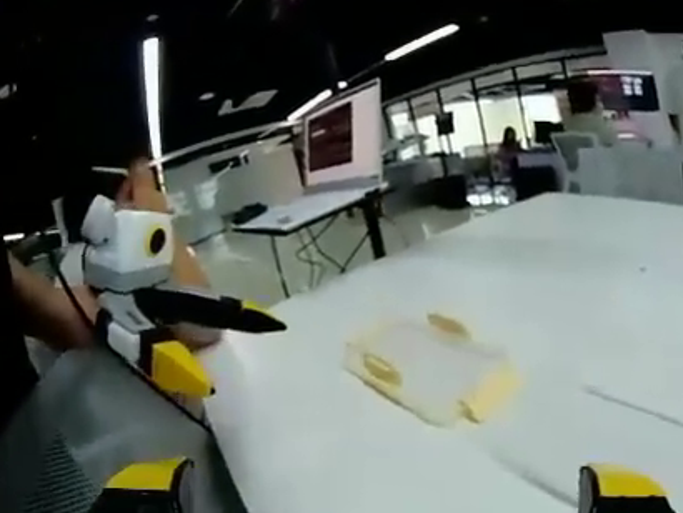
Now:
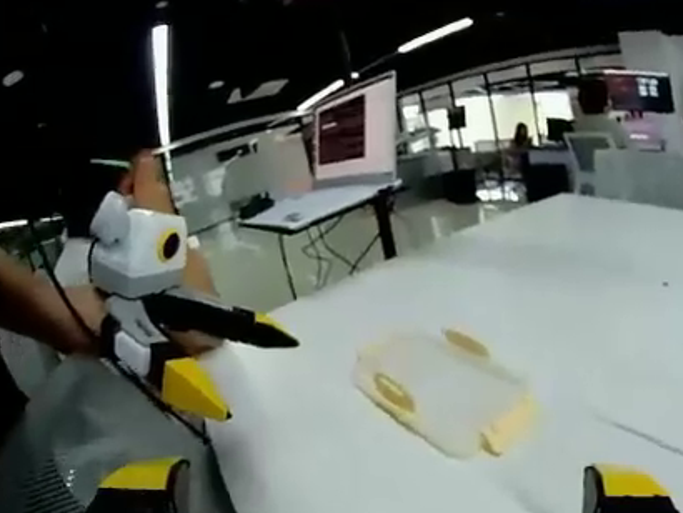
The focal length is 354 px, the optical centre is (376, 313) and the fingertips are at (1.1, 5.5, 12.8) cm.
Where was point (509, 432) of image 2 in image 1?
[490, 402]
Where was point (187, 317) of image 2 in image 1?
[178, 309]
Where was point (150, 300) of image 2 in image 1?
[141, 294]
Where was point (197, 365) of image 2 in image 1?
[186, 350]
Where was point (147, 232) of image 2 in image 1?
[134, 229]
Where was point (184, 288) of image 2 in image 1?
[172, 282]
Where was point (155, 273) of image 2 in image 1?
[144, 268]
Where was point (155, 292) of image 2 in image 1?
[145, 286]
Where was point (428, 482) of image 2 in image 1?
[414, 448]
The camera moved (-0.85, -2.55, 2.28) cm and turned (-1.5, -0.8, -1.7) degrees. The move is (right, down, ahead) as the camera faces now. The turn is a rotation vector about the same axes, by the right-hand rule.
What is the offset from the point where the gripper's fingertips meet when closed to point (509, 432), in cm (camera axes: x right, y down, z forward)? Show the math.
In image 1: (490, 402)
Lens distortion: too large to triangulate
Depth by eye: about 25.7 cm
Right of the camera: about 10.6 cm
Down from the camera: about 9.5 cm
Offset = (right, down, depth) - fingertips = (10.6, 9.5, 25.7) - (1.1, 5.5, 12.8) = (9.5, 4.0, 12.9) cm
Between the fingers? no
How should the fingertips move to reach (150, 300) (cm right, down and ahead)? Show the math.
In image 1: (141, 294)
Lens distortion: too large to triangulate
Depth by eye: about 24.4 cm
Right of the camera: about -18.3 cm
Down from the camera: about -1.1 cm
Offset = (right, down, depth) - fingertips = (-18.3, -1.1, 24.4) - (1.1, 5.5, 12.8) = (-19.4, -6.6, 11.6) cm
Between the fingers? no
